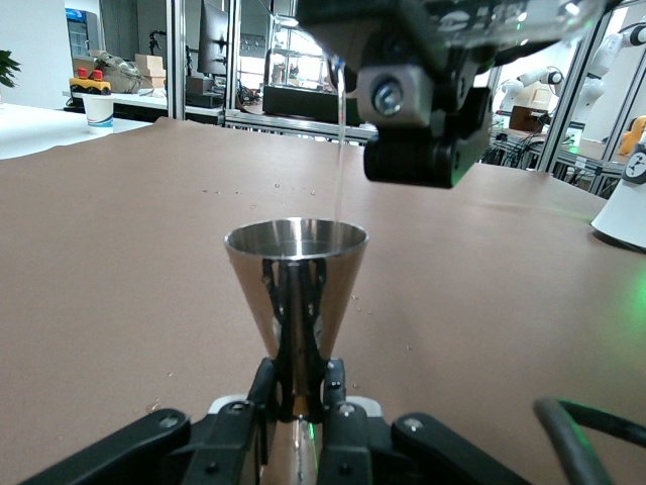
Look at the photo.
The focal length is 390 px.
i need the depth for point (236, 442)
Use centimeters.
10.0 cm
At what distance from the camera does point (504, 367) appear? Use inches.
11.1 in
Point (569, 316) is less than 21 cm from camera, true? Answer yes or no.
no
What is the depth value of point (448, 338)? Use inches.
12.1 in
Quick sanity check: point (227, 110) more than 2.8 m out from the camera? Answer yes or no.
no
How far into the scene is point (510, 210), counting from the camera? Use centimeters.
71.3 cm
